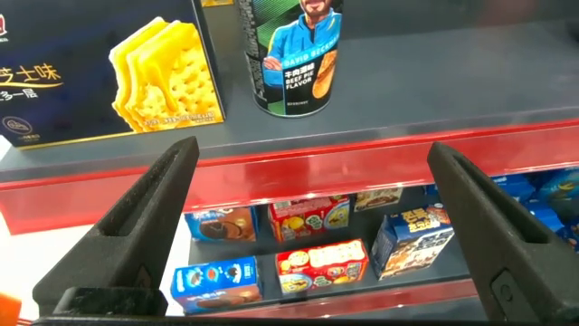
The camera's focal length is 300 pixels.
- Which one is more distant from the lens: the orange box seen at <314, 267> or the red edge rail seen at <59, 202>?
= orange box
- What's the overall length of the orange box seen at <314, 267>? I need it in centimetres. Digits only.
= 14.3
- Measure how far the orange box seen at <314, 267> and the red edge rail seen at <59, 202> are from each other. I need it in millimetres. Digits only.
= 350
